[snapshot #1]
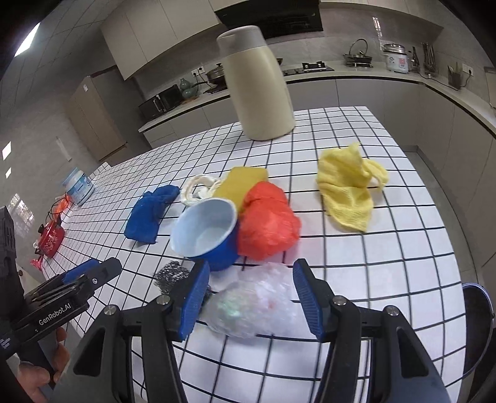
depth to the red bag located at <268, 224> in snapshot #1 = 0.179 m
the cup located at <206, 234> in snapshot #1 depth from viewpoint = 0.258 m
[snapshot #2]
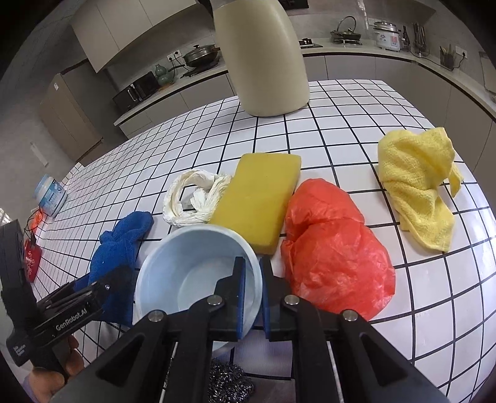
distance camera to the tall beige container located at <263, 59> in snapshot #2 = 0.201 m
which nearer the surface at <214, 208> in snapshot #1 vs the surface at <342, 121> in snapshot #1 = the surface at <214, 208> in snapshot #1
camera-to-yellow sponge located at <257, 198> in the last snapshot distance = 0.158 m
